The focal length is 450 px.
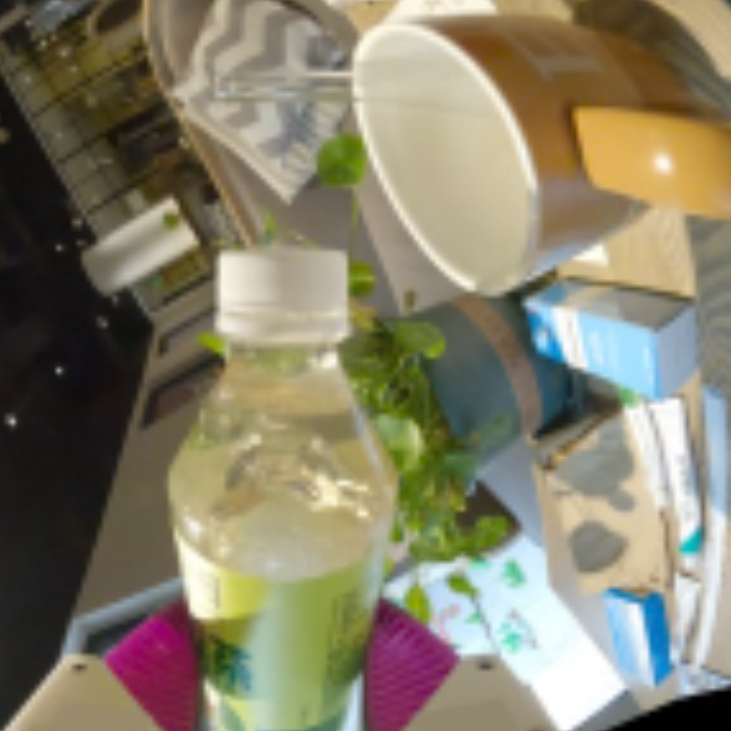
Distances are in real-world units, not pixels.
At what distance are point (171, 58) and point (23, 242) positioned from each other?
4.21 meters

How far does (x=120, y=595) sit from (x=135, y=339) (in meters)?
4.28

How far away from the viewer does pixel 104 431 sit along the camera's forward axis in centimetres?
369.3

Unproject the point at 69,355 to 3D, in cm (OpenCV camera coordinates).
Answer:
(-297.2, -18.7, 382.6)

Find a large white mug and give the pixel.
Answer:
(488, 140)

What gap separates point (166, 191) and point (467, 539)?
6046mm

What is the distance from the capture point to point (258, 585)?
0.08 m

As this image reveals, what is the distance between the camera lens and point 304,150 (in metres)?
1.02

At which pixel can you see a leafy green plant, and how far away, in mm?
(442, 493), 283 mm

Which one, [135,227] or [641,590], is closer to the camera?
[641,590]

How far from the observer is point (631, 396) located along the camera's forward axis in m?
0.25

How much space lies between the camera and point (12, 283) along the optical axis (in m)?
3.31

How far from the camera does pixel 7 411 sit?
8.426 feet

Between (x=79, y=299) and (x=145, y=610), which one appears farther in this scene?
(x=79, y=299)

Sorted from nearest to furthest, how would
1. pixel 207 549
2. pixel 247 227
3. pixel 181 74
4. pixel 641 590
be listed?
pixel 207 549 < pixel 641 590 < pixel 181 74 < pixel 247 227

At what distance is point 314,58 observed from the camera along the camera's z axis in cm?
79.1

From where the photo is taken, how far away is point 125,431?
3.65m

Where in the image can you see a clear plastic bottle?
(278, 518)

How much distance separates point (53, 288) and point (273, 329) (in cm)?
529.1

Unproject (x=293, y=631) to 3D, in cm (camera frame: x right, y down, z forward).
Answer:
(-1.4, 6.0, 8.7)
